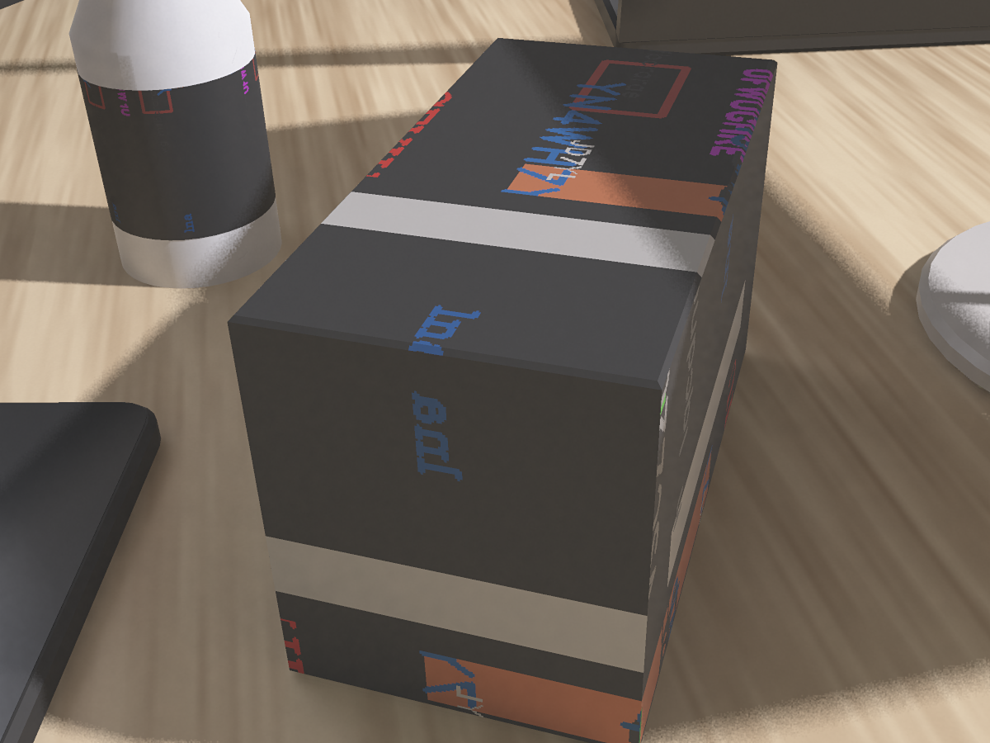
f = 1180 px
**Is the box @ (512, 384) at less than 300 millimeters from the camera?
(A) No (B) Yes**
B

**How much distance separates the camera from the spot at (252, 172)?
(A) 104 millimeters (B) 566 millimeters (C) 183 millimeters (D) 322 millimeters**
D

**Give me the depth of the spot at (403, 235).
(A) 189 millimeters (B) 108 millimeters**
A

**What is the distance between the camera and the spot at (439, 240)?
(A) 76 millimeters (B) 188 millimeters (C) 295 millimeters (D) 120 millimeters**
B

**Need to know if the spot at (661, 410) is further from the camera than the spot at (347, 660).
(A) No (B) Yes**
A

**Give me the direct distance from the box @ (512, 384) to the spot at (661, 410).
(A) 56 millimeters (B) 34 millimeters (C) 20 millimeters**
C

